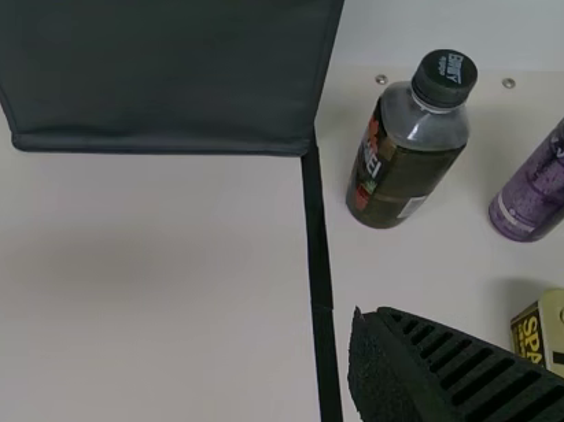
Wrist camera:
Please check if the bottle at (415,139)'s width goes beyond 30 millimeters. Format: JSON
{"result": true}
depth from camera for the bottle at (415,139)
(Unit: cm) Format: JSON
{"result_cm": 39.7}
